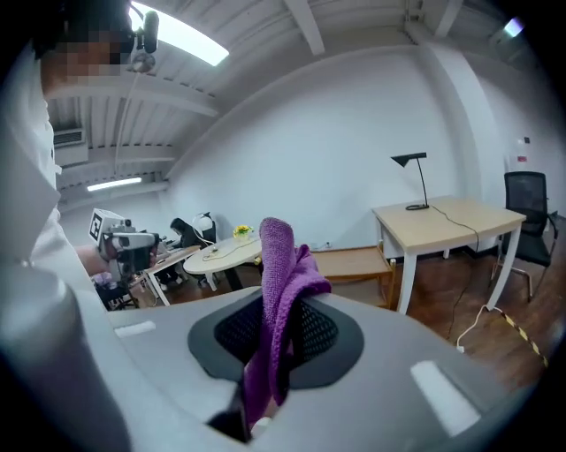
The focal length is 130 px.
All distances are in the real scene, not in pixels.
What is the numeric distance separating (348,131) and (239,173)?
5.077ft

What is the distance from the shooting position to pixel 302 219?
166.3 centimetres

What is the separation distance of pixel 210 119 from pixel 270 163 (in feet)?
4.54

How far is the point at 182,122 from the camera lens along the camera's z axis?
5.650 feet

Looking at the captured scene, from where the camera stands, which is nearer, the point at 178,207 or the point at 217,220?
the point at 217,220

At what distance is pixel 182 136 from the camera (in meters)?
2.08

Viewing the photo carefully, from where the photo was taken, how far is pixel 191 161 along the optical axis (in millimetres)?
2321

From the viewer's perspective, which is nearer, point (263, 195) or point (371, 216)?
point (371, 216)

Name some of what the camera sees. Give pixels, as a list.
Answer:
- cloth (281,256)

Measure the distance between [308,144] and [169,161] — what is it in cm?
335.7

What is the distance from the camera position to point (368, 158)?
3.778 feet

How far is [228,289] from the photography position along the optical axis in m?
1.75

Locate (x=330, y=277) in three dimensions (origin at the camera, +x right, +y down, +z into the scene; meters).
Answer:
(0.217, 0.252, 0.579)

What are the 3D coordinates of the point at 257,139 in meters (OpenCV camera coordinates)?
(-0.350, -1.143, 1.604)

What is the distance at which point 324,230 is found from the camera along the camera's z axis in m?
1.58

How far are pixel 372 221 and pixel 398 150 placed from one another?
792mm

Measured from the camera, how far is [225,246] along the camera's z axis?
124.5 cm

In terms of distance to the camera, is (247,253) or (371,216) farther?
(371,216)
